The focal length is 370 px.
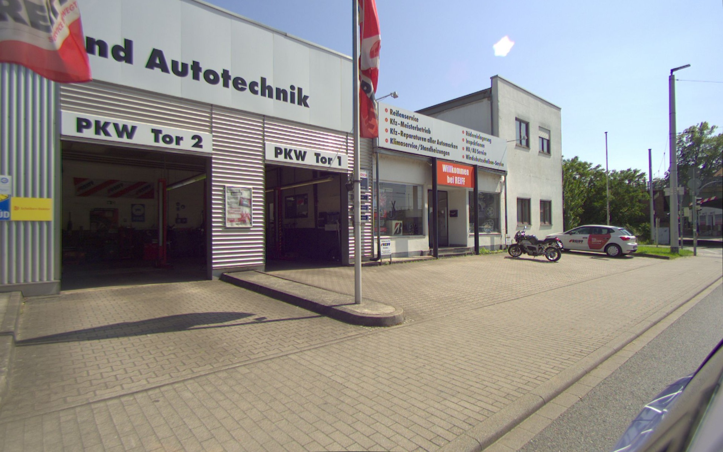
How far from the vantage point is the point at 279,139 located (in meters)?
10.7

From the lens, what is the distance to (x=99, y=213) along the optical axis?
1550 cm

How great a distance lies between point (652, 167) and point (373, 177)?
3846cm

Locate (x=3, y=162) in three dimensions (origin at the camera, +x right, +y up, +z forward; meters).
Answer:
(-6.56, 1.05, 6.93)

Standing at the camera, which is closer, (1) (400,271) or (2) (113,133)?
(2) (113,133)

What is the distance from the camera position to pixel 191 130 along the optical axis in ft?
29.8

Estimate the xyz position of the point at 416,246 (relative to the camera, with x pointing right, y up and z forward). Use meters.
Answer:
(2.34, -0.92, 14.59)

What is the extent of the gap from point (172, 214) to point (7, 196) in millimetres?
10639

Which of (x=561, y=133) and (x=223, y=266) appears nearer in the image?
(x=223, y=266)

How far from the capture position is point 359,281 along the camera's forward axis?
926cm

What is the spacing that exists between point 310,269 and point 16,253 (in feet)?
21.9

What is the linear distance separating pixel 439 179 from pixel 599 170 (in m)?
34.5

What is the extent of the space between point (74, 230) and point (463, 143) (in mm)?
16423

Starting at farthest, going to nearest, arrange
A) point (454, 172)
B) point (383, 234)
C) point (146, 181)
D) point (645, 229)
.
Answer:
point (645, 229)
point (146, 181)
point (454, 172)
point (383, 234)

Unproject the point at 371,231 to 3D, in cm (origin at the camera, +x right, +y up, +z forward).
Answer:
(50, -31, 1292)

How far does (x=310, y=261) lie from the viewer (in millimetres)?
14312

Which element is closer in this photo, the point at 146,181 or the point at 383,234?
the point at 383,234

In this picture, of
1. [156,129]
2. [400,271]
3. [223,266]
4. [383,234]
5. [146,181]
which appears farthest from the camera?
[146,181]

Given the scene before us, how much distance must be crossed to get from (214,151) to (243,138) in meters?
0.90

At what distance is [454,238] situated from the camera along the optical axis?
17.5 m

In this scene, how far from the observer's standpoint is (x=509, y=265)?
42.7ft

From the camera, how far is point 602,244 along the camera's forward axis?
17904 mm

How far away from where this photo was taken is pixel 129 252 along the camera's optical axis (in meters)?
15.3
